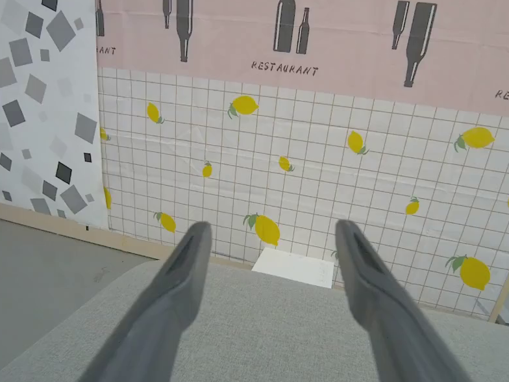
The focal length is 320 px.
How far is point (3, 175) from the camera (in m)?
1.24
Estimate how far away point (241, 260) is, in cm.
106.2
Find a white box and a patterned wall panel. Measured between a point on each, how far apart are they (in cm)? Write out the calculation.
White box: at (294, 267), depth ≈ 92.7 cm
Patterned wall panel: at (333, 136), depth ≈ 85.9 cm
Offset in the image plane ≈ 37.7 cm
Depth offset = 92.7 - 85.9 = 6.8 cm
Total distance = sqrt(offset in the image plane^2 + depth offset^2) = sqrt(37.7^2 + 6.8^2) = 38.3 cm
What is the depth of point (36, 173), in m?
1.18
